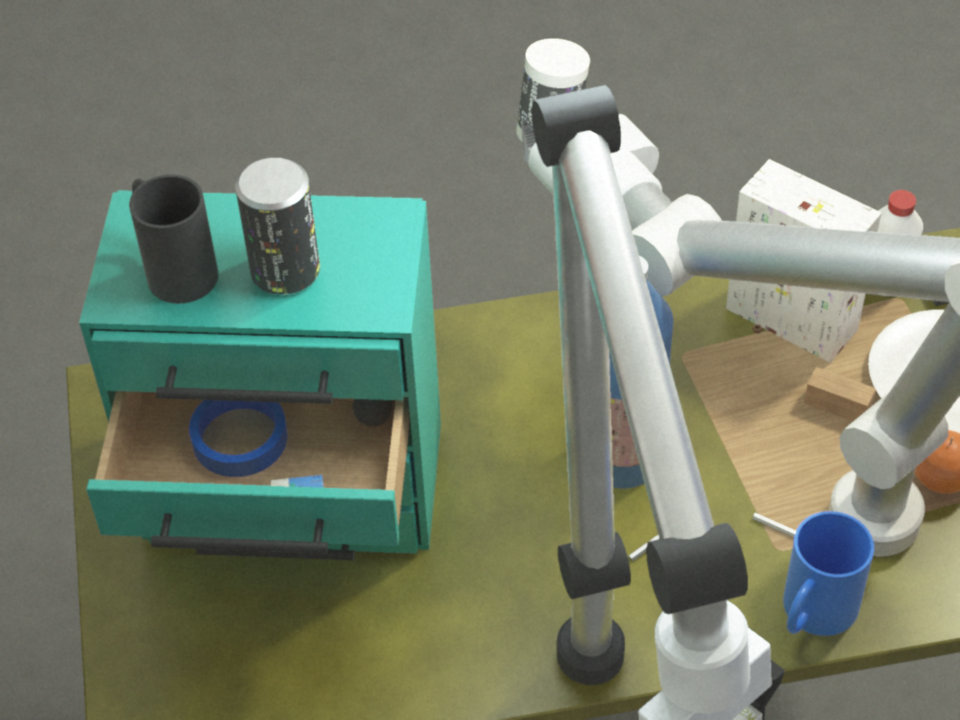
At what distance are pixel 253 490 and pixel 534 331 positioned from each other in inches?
21.74

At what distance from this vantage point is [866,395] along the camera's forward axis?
2.07 meters

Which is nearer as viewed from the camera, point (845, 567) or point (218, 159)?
point (845, 567)

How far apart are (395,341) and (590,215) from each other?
0.38 metres

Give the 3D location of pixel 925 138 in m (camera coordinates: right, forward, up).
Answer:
(0.774, 3.248, 0.385)

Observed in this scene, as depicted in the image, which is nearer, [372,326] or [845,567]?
[372,326]

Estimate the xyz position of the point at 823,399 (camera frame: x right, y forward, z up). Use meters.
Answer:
(0.383, 2.085, -0.044)

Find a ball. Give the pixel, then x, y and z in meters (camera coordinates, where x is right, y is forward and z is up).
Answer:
[372,411], at (-0.106, 1.838, -0.051)

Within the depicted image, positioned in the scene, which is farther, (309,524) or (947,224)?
(947,224)

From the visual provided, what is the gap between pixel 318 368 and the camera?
174.8cm

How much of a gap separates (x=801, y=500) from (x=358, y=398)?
53.5 centimetres

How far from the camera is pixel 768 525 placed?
6.553ft

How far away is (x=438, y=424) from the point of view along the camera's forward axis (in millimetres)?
2065

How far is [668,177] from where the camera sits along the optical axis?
10.509 ft

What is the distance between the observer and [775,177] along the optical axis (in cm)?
205.8

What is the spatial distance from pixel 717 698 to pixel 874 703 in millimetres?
1265

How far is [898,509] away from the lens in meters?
1.95

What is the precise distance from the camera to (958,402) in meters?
2.10
